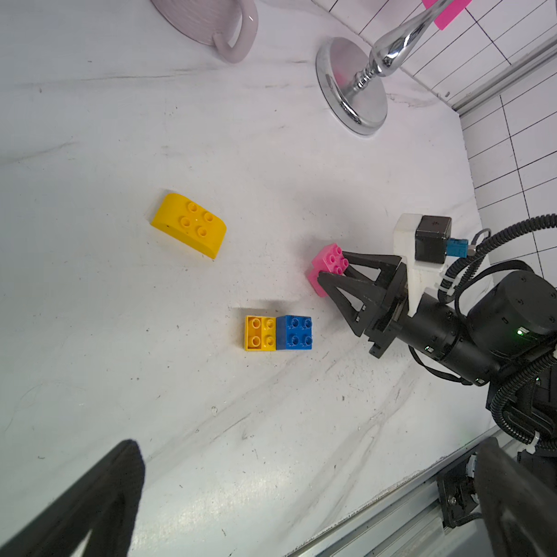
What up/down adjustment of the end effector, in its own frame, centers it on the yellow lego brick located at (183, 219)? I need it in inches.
In end-effector coordinates, the vertical delta from the gripper's pointing axis to the yellow lego brick located at (183, 219) is 0.3 inches up.
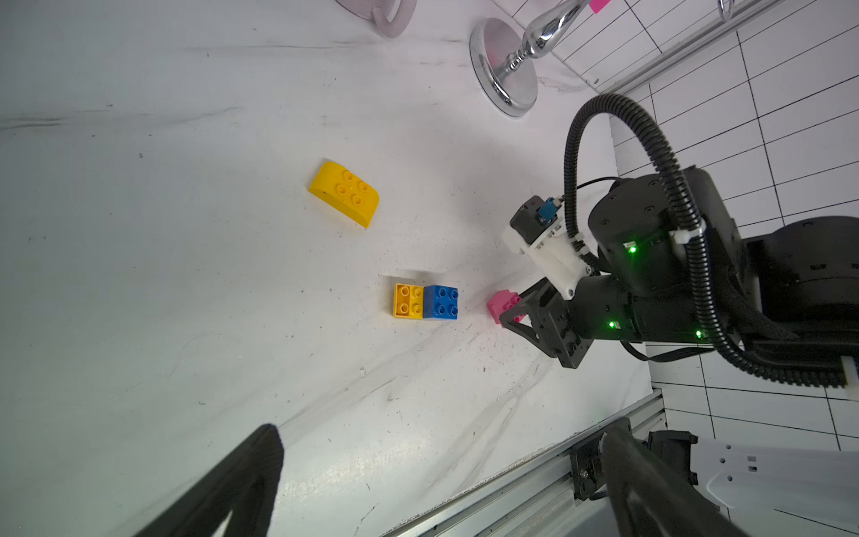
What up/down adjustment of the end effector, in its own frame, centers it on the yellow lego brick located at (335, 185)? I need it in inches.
In end-effector coordinates, the vertical delta from the gripper's pointing axis to the yellow lego brick located at (335, 185) is 1.1 inches up.
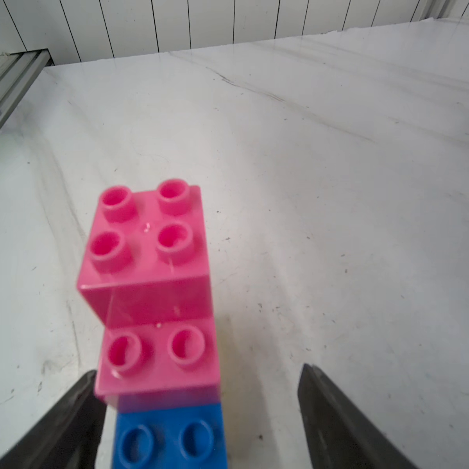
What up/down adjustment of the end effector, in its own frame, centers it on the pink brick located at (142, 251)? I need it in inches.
In end-effector coordinates, the vertical delta from the gripper's pointing axis to the pink brick located at (142, 251) is 2.1 inches up.
